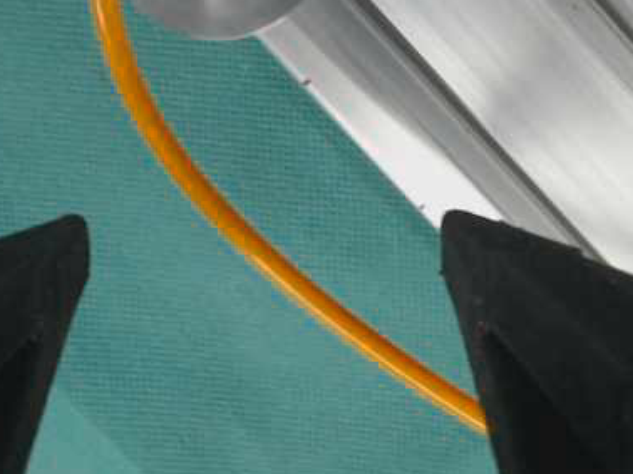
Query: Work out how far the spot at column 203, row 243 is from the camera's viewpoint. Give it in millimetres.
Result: 232 millimetres from the camera.
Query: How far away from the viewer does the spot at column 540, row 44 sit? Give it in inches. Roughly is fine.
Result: It's about 7 inches away.
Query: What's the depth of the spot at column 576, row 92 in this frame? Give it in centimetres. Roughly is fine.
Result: 19 centimetres.
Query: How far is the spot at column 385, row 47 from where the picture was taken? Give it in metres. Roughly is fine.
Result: The depth is 0.19 metres.
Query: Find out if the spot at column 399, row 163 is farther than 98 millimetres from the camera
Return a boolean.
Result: true
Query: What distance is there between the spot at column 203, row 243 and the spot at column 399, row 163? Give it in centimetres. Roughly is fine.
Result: My estimate is 6 centimetres.
